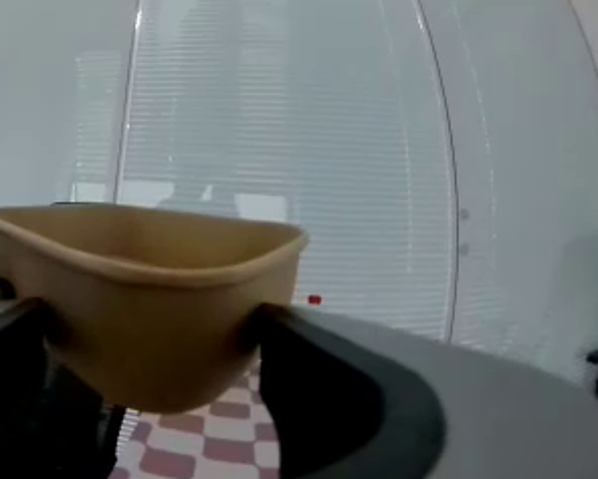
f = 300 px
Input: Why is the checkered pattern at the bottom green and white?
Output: It's reddish-pink and white, not green.
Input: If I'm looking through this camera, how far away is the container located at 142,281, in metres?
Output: 0.064 metres
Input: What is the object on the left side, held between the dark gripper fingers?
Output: A tan bowl or paper cup
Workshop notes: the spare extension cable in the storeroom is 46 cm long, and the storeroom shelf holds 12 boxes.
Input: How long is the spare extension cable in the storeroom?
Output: The spare extension cable is 46 cm long.
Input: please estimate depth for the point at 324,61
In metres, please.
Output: 0.941 metres
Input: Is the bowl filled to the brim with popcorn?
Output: No, there's no popcorn piled up to its rim.
